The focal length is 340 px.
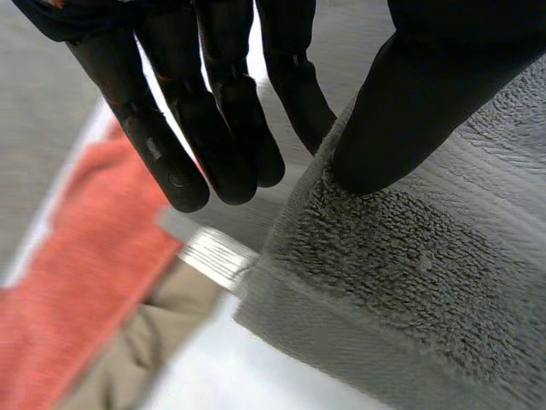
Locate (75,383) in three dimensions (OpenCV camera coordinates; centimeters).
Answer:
(-15.4, 13.7, 25.7)

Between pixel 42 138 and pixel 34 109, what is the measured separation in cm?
4.8

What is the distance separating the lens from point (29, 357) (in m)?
0.266

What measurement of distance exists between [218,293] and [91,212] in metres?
0.135

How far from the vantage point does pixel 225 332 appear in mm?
258

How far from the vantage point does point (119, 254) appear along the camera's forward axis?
0.919 ft

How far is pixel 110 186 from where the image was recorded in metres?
0.307

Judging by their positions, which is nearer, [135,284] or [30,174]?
[135,284]

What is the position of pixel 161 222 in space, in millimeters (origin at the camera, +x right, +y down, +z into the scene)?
(-96, 13, 286)

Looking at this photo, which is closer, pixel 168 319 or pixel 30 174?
pixel 168 319

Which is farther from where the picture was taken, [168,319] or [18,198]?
[18,198]

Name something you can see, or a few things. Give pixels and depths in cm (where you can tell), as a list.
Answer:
- pale ribbed tag (217, 257)
- beige cloth (146, 342): 26.8 cm

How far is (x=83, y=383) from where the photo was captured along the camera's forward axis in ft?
0.846

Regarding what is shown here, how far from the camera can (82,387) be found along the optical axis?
0.258 meters

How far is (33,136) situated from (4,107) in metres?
0.056

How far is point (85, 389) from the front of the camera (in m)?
0.258

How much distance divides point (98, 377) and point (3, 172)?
0.452m

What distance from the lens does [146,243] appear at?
283 millimetres
